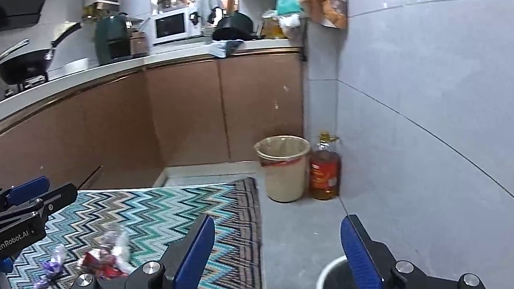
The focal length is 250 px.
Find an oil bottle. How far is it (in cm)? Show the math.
Pixel: (325, 160)
Edge pixels: (324, 200), (325, 131)
Apparent span = sqrt((325 - 324)**2 + (200 - 131)**2) = 69 px
Actual span ~ 36.5 cm
Depth = focal length * actual span / apparent span = 250 * 36.5 / 69 = 132.2 cm
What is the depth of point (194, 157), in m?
1.497
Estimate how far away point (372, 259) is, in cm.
8.0
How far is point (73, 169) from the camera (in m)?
0.639
